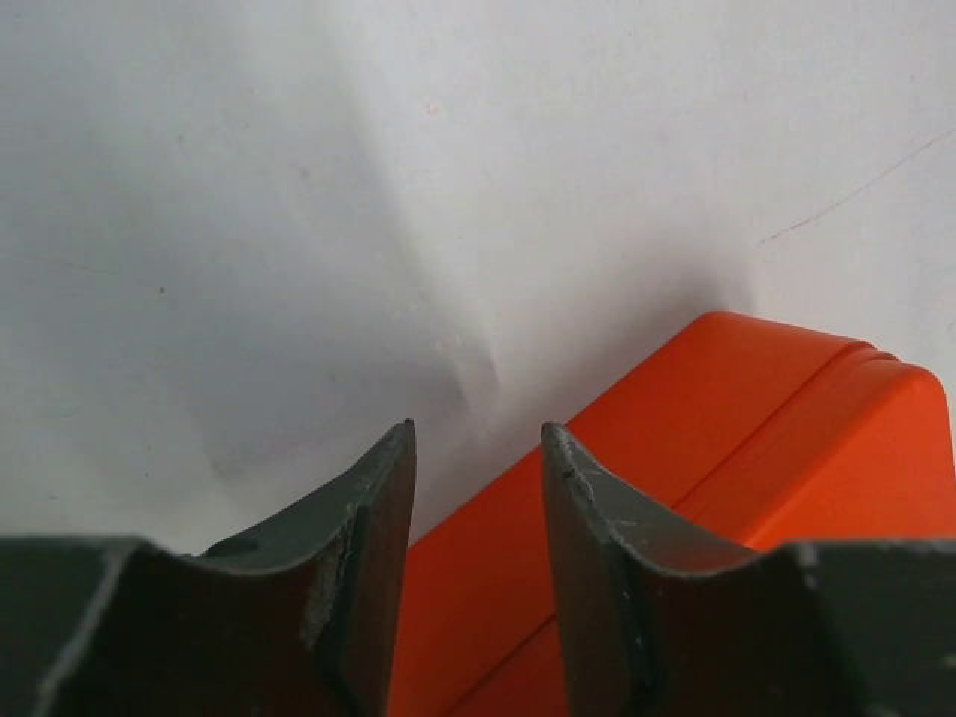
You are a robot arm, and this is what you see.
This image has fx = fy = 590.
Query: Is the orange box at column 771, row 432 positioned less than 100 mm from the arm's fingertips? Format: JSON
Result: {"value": true}
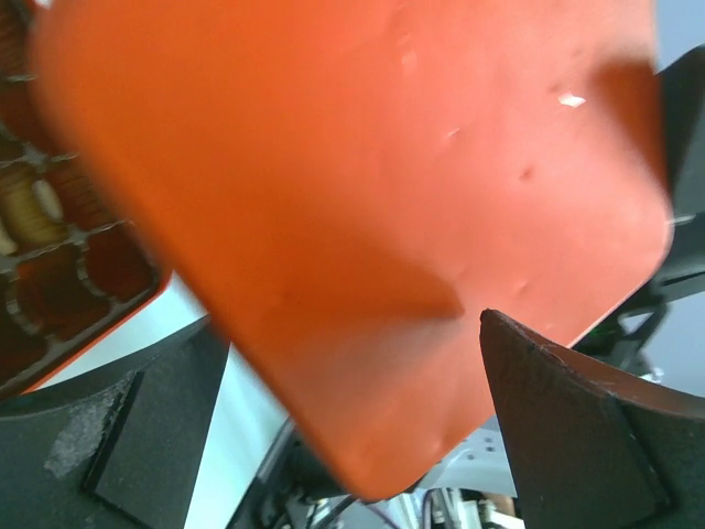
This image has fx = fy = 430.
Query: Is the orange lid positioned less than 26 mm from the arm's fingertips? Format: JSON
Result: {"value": false}
